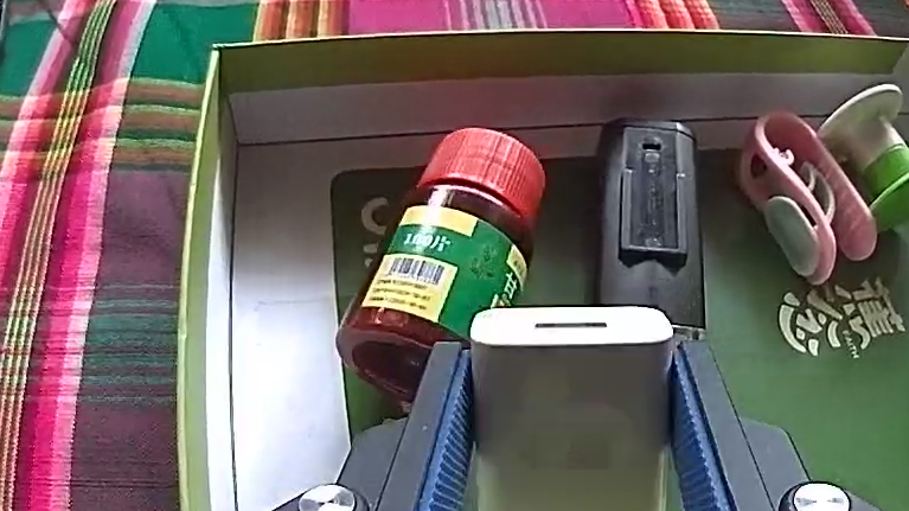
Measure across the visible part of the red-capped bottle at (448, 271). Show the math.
True size ≈ 6.1 cm
Edges: (386, 394), (515, 140)
Size in the image = sqrt((515 - 386)^2 + (394 - 140)^2) = 285 px
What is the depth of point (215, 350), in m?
0.131
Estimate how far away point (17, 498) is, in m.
0.112
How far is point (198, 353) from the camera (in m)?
0.118
